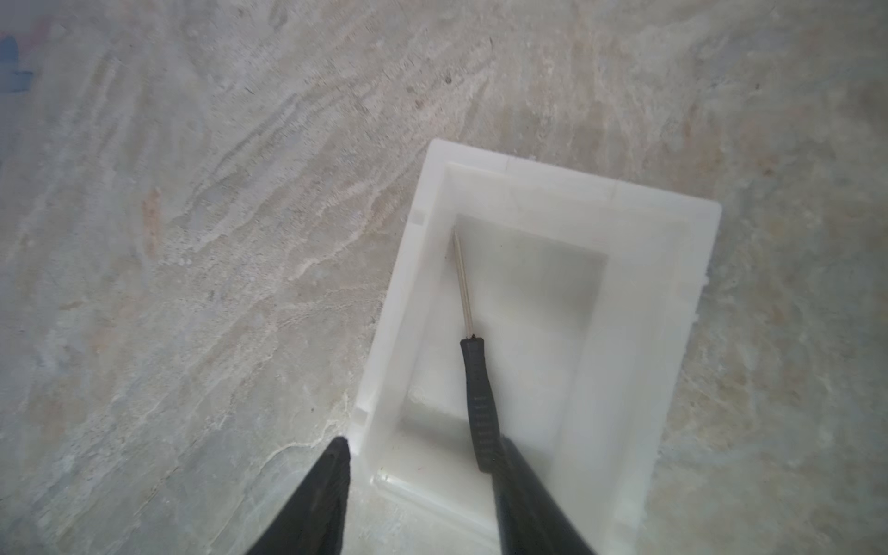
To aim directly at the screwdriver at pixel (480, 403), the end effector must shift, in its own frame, down.
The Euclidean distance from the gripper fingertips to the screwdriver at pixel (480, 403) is 10.1 centimeters.
